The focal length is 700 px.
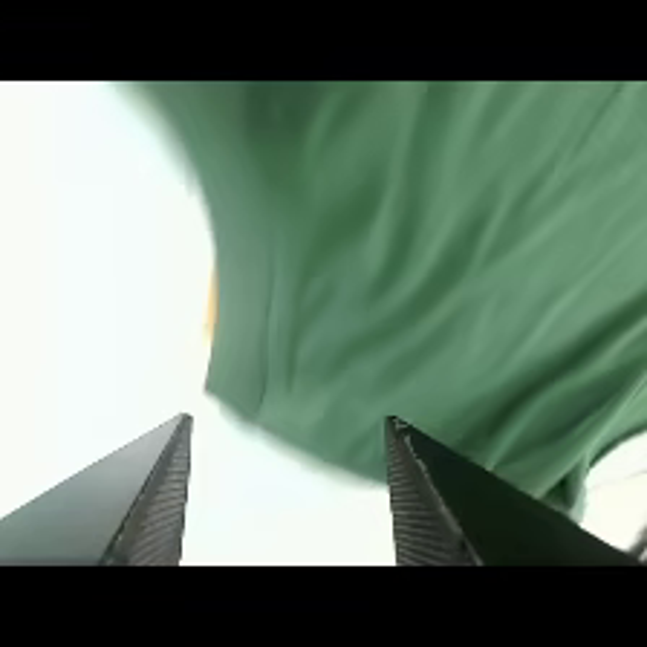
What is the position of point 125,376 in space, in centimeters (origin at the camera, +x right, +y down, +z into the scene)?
(-6.4, 1.5, 25.5)

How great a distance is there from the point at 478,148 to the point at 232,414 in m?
0.147

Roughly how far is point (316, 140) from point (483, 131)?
77 mm

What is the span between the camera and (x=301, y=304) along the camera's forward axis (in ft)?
0.893

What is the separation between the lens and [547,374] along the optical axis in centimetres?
39.3

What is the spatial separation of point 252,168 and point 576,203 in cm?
17.1

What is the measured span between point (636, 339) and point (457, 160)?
0.699 ft

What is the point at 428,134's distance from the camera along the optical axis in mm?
257

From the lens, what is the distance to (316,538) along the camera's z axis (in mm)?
375

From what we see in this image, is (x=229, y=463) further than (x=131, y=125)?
Yes

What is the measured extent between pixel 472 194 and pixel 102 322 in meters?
0.157

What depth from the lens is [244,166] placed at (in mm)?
229

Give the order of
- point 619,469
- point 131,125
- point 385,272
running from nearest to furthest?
point 131,125 < point 385,272 < point 619,469

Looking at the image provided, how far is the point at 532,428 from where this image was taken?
16.48 inches

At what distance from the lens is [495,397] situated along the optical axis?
1.248ft

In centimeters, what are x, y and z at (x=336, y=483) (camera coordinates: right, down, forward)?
(1.8, 7.6, 35.6)

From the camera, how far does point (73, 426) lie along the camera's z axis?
0.256 meters

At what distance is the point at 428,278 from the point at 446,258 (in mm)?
11

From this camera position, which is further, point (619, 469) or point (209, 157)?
point (619, 469)

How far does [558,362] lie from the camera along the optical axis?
393 millimetres

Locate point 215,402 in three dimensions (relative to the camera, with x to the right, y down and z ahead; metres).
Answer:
(-0.035, 0.028, 0.283)

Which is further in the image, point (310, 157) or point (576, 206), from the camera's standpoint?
point (576, 206)

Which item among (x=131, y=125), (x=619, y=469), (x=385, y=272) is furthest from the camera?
(x=619, y=469)
